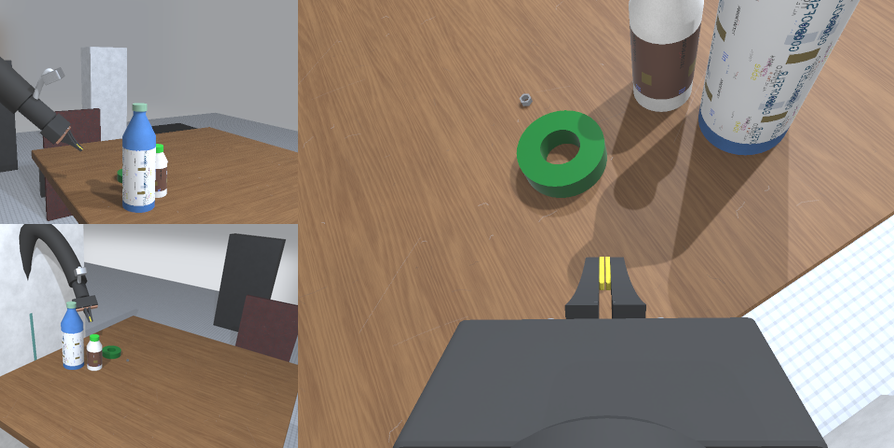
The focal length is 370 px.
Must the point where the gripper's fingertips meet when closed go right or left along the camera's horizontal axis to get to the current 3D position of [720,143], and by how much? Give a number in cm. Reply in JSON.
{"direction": "right", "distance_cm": 9.1}

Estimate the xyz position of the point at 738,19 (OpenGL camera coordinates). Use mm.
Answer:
(75, 107, -195)

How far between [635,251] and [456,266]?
0.447 ft

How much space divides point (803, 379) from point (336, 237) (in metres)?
1.11

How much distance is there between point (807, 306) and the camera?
3.478 feet

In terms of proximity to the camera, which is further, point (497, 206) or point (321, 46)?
point (321, 46)

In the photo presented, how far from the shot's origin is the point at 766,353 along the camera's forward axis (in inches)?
3.82

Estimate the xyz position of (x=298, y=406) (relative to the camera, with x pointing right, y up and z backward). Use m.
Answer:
(-0.207, -0.127, -0.257)

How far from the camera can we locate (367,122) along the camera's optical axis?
1.156 ft

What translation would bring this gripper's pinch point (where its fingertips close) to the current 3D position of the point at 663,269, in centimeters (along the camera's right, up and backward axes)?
(4.3, -1.5, -8.6)

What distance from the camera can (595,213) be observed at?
0.928 ft

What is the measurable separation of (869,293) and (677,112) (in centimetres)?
106.9

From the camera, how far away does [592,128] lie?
0.29m

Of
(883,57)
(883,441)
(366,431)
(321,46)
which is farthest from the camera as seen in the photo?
(883,441)

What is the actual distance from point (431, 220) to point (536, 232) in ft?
0.29

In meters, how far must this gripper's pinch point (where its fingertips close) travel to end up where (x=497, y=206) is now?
0.15

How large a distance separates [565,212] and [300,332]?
219 millimetres

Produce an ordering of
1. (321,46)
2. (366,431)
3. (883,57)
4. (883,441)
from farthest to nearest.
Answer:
(883,441)
(321,46)
(883,57)
(366,431)

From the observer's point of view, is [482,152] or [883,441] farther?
[883,441]

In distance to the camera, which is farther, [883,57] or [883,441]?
[883,441]

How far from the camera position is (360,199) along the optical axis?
318 millimetres

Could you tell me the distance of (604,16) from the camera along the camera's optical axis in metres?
0.36

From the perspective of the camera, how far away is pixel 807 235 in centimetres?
25.5

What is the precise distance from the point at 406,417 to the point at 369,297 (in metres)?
0.09

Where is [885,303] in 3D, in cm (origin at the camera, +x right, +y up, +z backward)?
(81.4, -22.1, -103.6)

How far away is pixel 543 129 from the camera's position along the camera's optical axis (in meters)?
0.30

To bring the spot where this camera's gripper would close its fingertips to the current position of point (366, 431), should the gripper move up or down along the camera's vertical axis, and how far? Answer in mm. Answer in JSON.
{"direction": "down", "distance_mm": 120}
